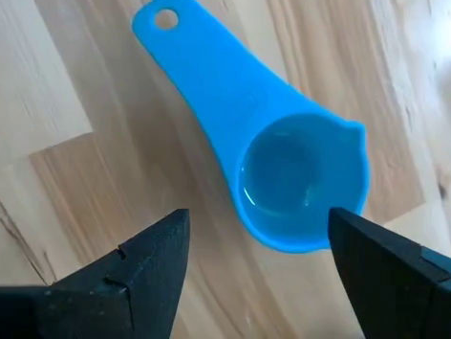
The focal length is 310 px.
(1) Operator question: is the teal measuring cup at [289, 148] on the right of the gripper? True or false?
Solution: true
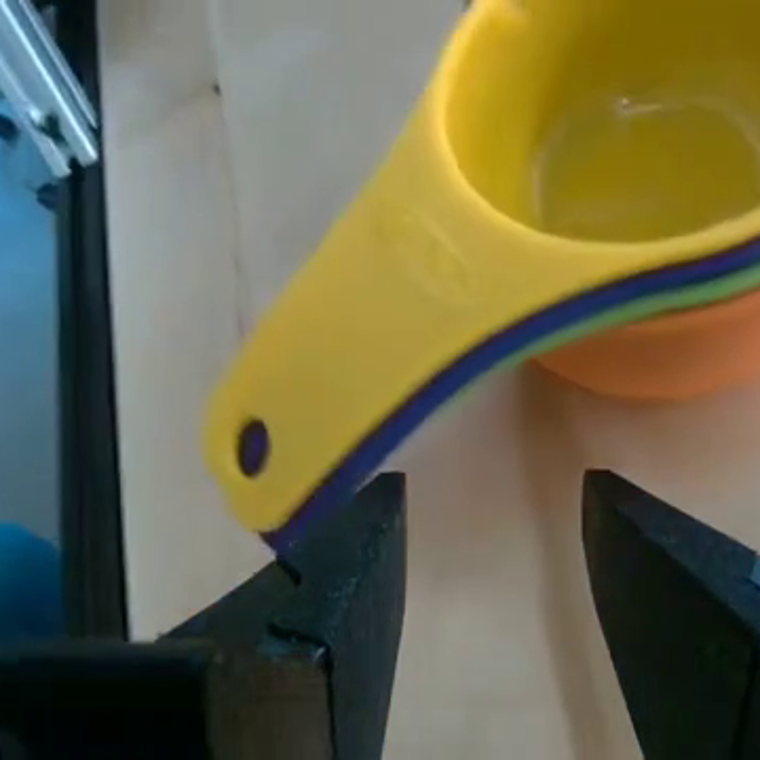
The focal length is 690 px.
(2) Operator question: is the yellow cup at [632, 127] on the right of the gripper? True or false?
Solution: true
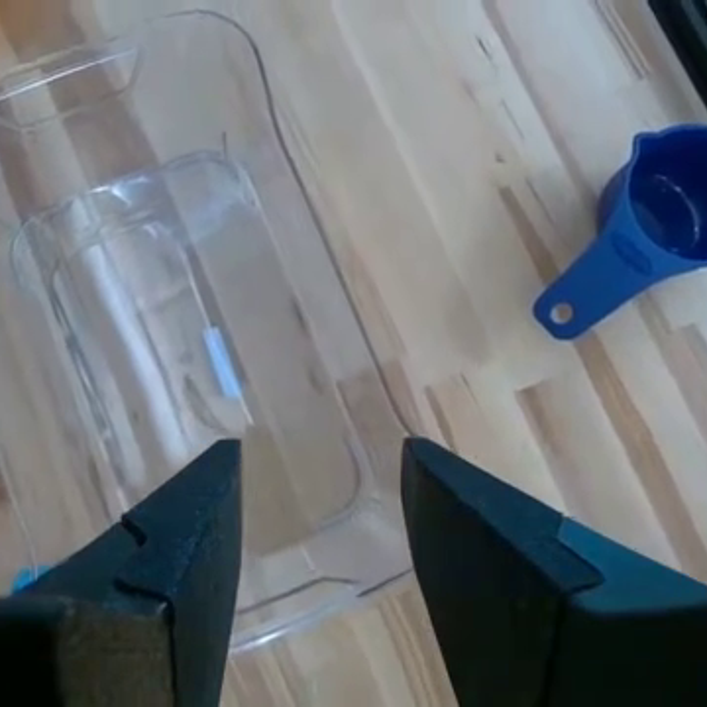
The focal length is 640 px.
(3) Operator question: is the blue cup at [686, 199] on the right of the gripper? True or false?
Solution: true
